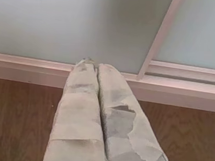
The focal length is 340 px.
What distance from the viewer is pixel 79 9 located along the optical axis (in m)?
0.567

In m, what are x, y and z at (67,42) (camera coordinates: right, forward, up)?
(-0.080, 0.648, 0.074)

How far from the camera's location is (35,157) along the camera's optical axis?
66.0cm

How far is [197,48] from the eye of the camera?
657 mm

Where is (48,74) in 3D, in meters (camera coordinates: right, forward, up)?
(-0.128, 0.706, 0.012)

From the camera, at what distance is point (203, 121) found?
30.12 inches

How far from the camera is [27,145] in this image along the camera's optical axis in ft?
2.201

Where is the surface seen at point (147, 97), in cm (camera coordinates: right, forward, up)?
(8.5, 76.5, -3.8)

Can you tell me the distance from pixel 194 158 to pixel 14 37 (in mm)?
443

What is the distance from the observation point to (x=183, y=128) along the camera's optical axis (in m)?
0.750

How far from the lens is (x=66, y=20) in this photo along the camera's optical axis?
0.592 meters

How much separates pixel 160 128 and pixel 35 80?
0.947ft

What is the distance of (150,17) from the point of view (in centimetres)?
57.4

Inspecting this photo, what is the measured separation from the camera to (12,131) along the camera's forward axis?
680 millimetres
